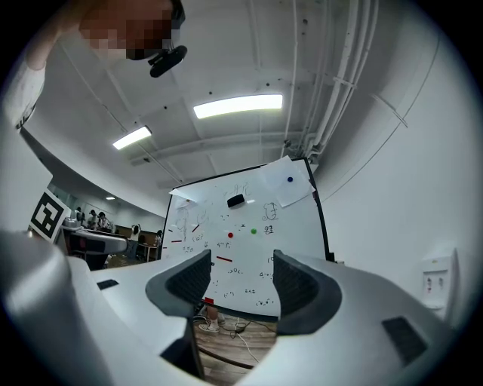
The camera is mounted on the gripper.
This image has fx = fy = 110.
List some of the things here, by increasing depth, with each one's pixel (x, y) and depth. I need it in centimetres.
1. white paper sheet: [289, 185], 63.0 cm
2. black whiteboard eraser: [238, 199], 68.3 cm
3. whiteboard: [235, 215], 68.7 cm
4. ceiling light: [272, 101], 122.0 cm

